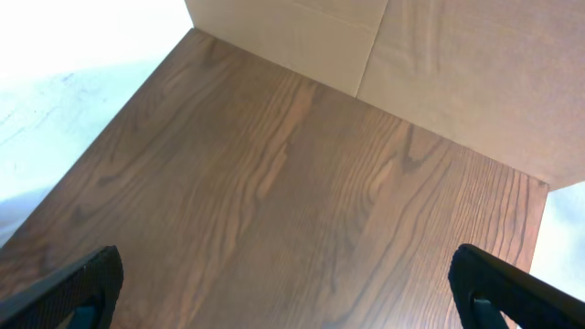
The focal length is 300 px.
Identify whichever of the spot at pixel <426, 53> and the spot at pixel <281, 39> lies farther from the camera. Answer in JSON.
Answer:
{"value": "spot at pixel <281, 39>"}
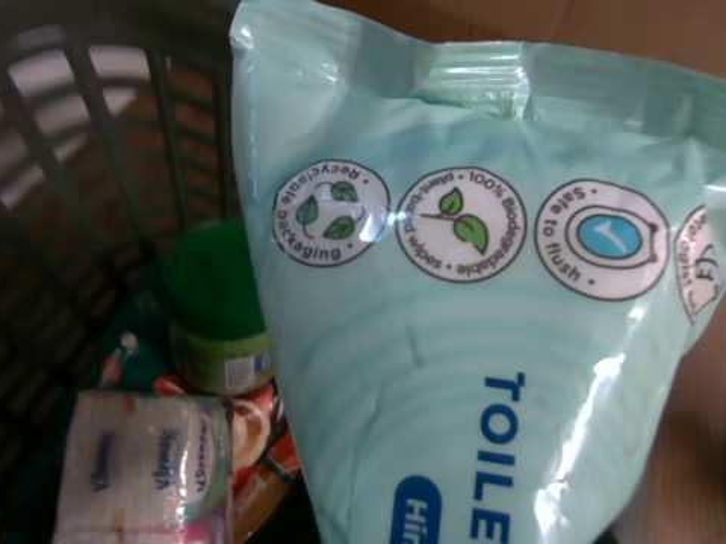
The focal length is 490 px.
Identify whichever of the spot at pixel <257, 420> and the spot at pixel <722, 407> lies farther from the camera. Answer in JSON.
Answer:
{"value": "spot at pixel <722, 407>"}
